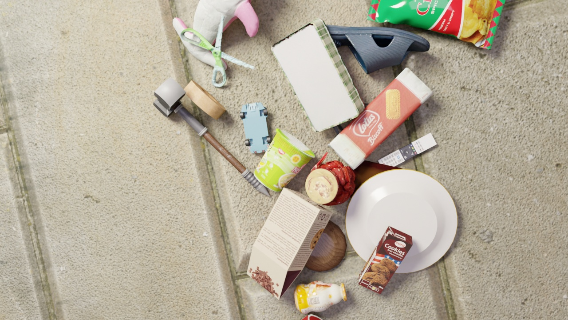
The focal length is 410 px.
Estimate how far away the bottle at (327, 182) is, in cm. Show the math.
Edge pixels: (342, 162), (316, 203)
True span across the line of sight: about 9.8 cm
Apparent span = sqrt((342 - 316)^2 + (203 - 162)^2) = 49 px
Distance from the camera = focal length * true span / apparent span = 410 * 9.8 / 49 = 82.0 cm
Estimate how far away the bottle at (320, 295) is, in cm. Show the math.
Edge pixels: (294, 300), (345, 292)
True span across the line of sight: about 11.0 cm
Apparent span = sqrt((345 - 294)^2 + (300 - 292)^2) = 52 px
Distance from the camera = focal length * true span / apparent span = 410 * 11.0 / 52 = 86.7 cm
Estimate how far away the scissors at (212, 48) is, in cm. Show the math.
Edge pixels: (185, 28), (221, 87)
True span across the line of sight: about 14.3 cm
Apparent span = sqrt((221 - 185)^2 + (87 - 28)^2) = 69 px
Distance from the camera = focal length * true span / apparent span = 410 * 14.3 / 69 = 85.0 cm
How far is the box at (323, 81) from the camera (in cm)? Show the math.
Edge pixels: (296, 30), (342, 123)
True span across the line of sight: about 20.8 cm
Apparent span = sqrt((342 - 296)^2 + (123 - 30)^2) = 104 px
Distance from the camera = focal length * true span / apparent span = 410 * 20.8 / 104 = 82.0 cm
